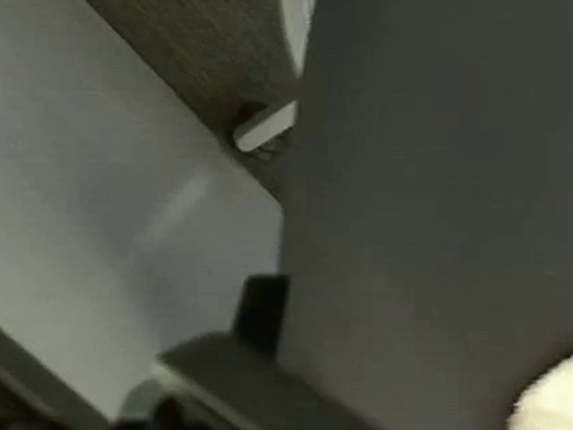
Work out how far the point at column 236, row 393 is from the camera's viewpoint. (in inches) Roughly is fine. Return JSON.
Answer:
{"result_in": 4}
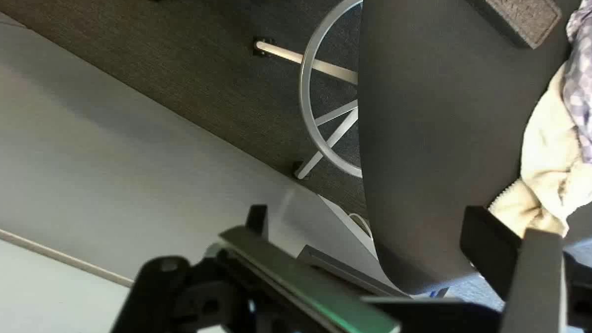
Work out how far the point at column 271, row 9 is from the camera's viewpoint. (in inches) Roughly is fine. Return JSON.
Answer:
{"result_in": 45}
